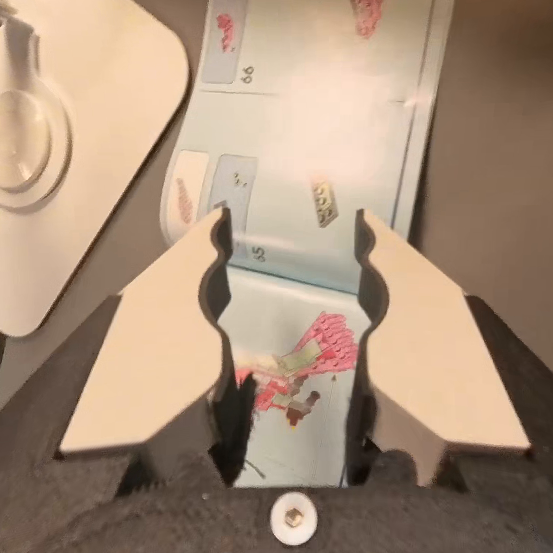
Looking through the camera, the point at (88,151) is about 24.0 centimeters away.
In this image, the depth of the open booklet at (316,90) is roughly 18.7 centimeters.
The point at (42,330) lies at roughly 27.2 centimeters from the camera.
From the point at (301,230) to the open booklet at (316,90) it is 7.2 centimeters.
